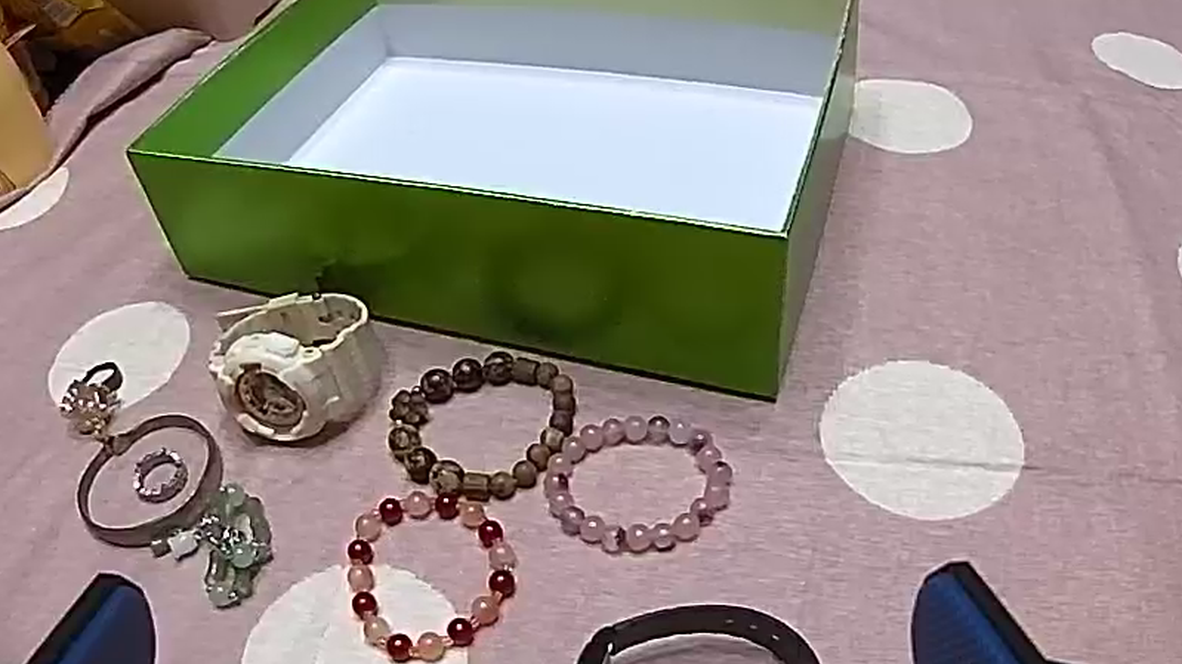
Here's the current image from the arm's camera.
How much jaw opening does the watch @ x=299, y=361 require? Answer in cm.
6.2 cm
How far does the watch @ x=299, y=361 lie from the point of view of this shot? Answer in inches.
12.1 in
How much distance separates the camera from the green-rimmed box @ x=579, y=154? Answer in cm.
43.3 cm
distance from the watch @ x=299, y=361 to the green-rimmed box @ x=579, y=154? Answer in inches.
7.3 in
